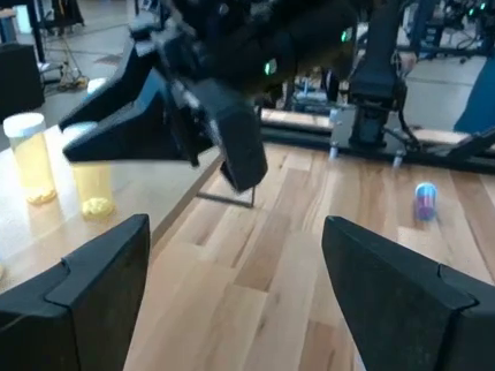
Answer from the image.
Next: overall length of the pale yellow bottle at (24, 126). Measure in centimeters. Roughly 6.7 centimetres
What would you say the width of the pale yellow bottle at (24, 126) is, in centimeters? Roughly 2.2 centimetres
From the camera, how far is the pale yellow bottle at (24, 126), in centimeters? Roughly 25.7 centimetres
